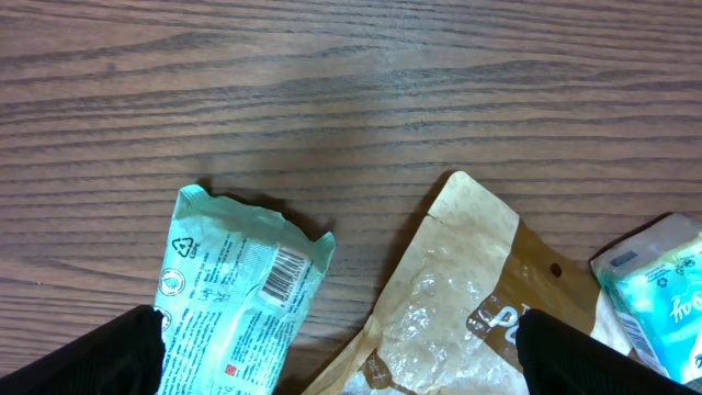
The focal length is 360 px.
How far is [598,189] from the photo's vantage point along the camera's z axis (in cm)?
18.4

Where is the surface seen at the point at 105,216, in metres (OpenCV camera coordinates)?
(-0.126, 0.011, 0.184)

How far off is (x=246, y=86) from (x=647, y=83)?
0.20 meters

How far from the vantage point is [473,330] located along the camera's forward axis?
0.551 feet

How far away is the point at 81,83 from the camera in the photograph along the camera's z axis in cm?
16.9

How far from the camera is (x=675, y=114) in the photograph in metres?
0.18

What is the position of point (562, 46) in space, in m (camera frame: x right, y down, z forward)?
(0.102, -0.071, 0.168)

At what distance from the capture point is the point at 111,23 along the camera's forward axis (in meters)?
0.16

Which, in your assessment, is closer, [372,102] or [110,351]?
[110,351]

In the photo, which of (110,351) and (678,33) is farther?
(678,33)

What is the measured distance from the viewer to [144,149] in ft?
0.58

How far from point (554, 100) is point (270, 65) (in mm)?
139

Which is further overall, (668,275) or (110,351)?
(668,275)

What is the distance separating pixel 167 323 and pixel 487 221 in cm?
15.8

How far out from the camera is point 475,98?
0.568 feet

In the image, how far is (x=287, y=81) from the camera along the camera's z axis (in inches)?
6.71

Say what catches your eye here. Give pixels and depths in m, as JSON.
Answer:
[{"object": "pale blue packet", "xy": [658, 286], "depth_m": 0.167}]

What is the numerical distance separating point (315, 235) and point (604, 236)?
0.16 metres
